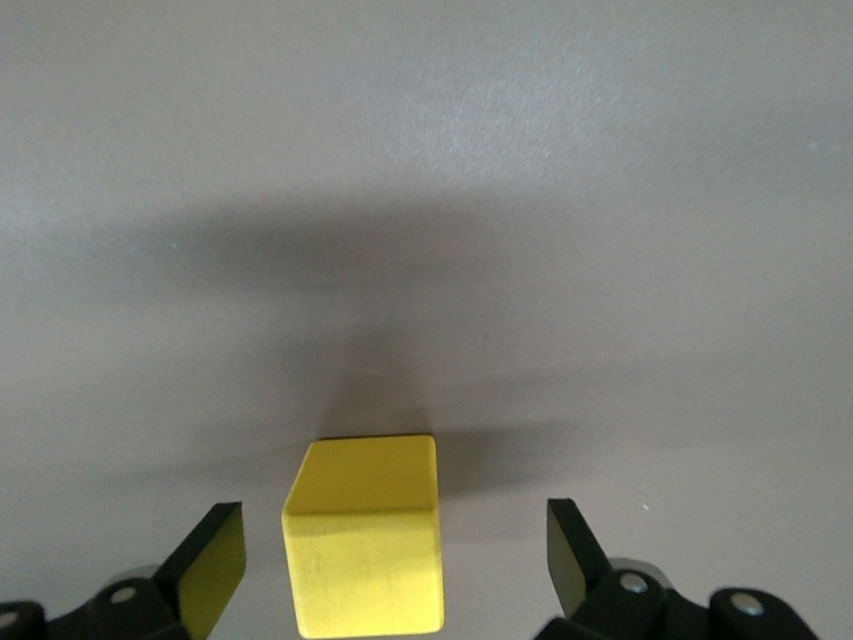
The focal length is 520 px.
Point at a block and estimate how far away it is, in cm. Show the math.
Pixel: (364, 551)
Edge pixels: (284, 541), (439, 533)
Apparent size = sqrt((439 - 284)^2 + (541 - 533)^2) = 155 px
Actual size: about 5.0 cm
Depth = focal length * actual size / apparent size = 520 * 5.0 / 155 = 16.8 cm
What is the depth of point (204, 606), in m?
0.12
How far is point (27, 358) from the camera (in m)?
0.20
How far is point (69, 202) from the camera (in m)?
0.18
